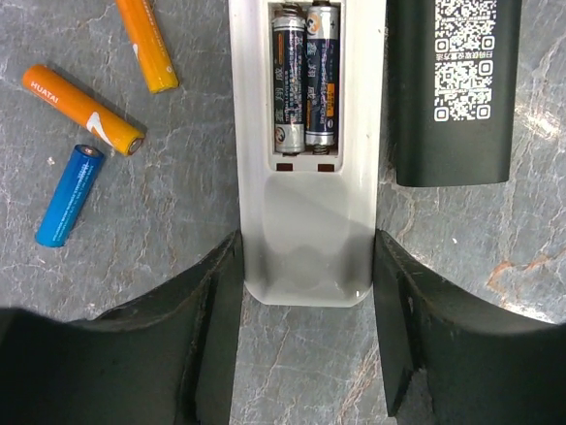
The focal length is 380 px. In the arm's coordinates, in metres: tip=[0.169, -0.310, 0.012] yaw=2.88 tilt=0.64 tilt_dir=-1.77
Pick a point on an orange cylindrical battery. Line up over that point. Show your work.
Orange cylindrical battery: at (42, 81)
Going straight down, the gripper lands at: (310, 242)
Error right in the picture ~ -0.093 m
Error up in the picture ~ 0.061 m
Picture right, in the arm's axes = (cos(yaw), sin(yaw)) = (cos(2.88), sin(2.88)) = (-0.966, 0.259)
Picture up, in the arm's axes = (-sin(yaw), cos(yaw)) = (-0.259, -0.966)
Move = error right * picture right + error up * picture up = -0.093 * (-0.966, 0.259) + 0.061 * (-0.259, -0.966) = (0.074, -0.083) m
Goal = tip + move = (0.169, -0.310) + (0.074, -0.083) = (0.243, -0.393) m
Length of the move = sqrt(0.074**2 + (-0.083)**2) = 0.111 m
Already lined up (within 0.02 m)? 0.111 >= 0.02, so no
